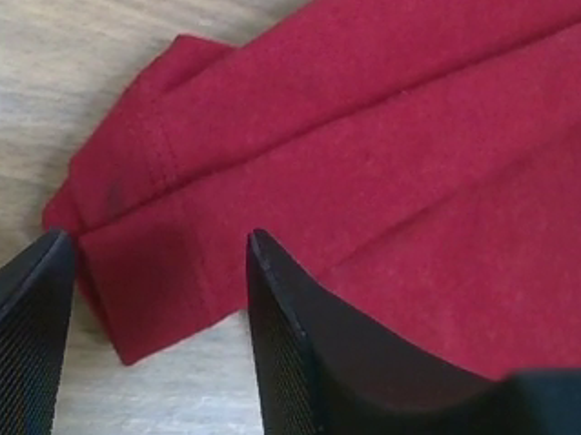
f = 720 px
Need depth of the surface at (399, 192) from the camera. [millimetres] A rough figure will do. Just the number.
186
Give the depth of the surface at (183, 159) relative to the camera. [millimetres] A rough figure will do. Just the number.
163
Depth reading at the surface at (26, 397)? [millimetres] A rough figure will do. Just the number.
97
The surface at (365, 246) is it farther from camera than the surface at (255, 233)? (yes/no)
Yes
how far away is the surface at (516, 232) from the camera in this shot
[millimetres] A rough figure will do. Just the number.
222
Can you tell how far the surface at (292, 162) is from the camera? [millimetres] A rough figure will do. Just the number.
173
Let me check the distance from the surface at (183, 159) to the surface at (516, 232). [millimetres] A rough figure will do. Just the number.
109
